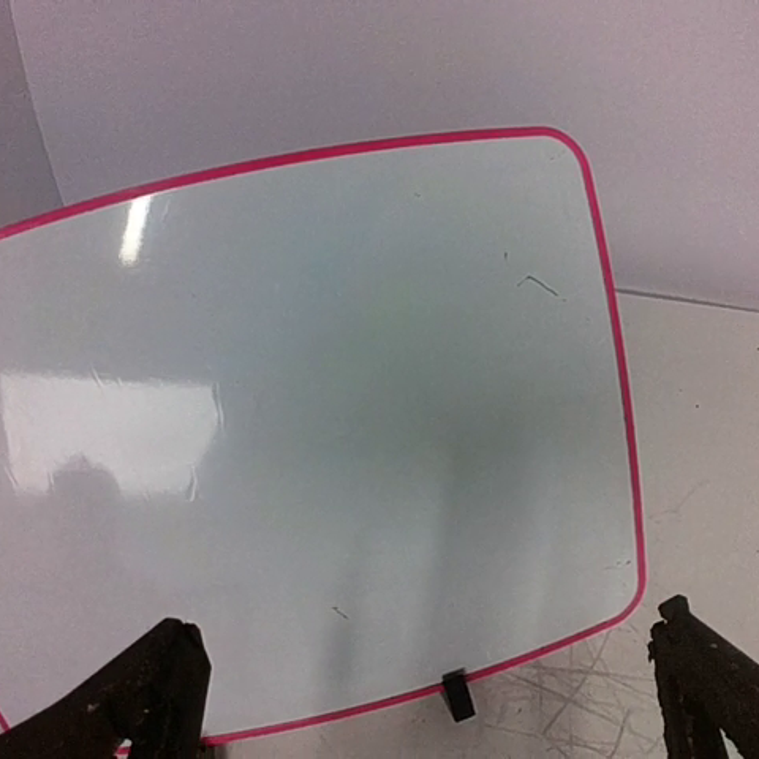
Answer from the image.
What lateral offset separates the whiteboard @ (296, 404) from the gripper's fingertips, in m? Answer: 0.061m left.
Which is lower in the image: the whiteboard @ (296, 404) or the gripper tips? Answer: The gripper tips.
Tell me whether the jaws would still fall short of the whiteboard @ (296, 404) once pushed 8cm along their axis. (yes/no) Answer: Yes.
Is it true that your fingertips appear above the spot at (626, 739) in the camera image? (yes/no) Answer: Yes.
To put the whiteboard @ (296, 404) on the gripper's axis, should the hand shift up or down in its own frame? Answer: Down.
